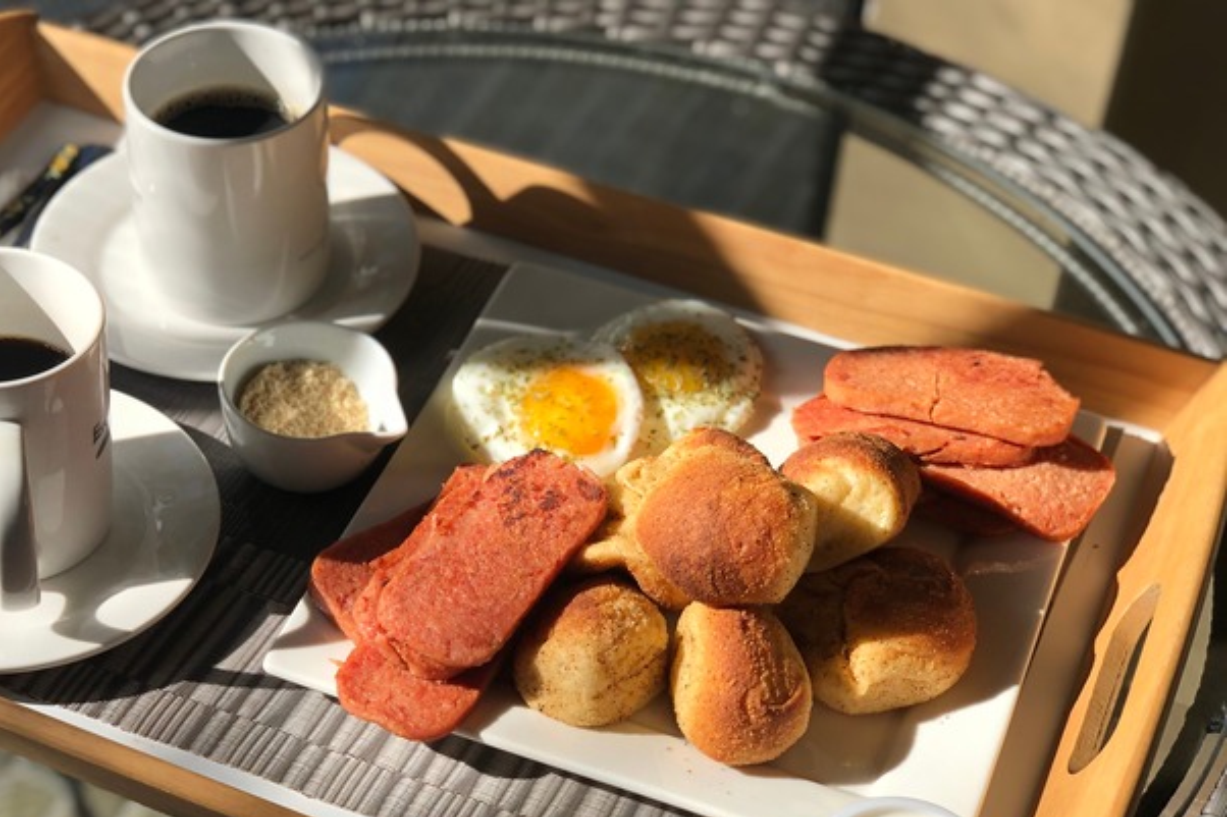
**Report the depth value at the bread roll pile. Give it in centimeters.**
90.4 centimeters

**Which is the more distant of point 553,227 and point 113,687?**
point 553,227

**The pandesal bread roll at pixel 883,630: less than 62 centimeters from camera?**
no

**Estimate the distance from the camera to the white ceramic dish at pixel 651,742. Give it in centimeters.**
91.6 centimeters

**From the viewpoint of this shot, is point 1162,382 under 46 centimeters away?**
no

